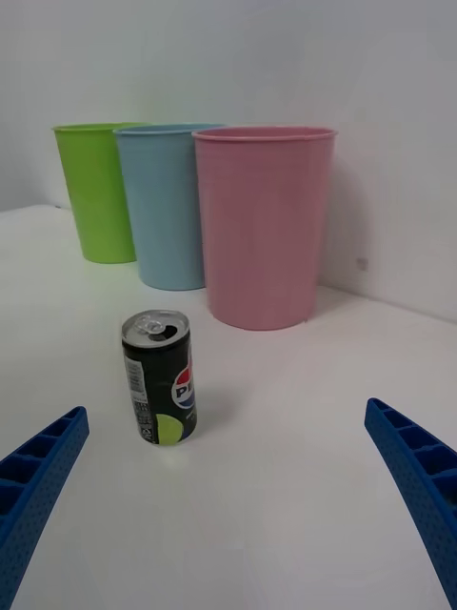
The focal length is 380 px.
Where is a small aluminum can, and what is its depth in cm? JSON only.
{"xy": [161, 378], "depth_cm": 28.1}
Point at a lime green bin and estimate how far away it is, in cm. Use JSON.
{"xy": [95, 191], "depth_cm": 61.0}
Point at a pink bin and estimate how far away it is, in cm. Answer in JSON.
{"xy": [264, 224], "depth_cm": 40.5}
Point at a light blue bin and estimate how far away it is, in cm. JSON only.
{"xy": [166, 204], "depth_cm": 50.7}
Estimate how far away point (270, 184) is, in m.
0.381
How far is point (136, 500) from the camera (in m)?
0.271
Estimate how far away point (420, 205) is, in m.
0.455
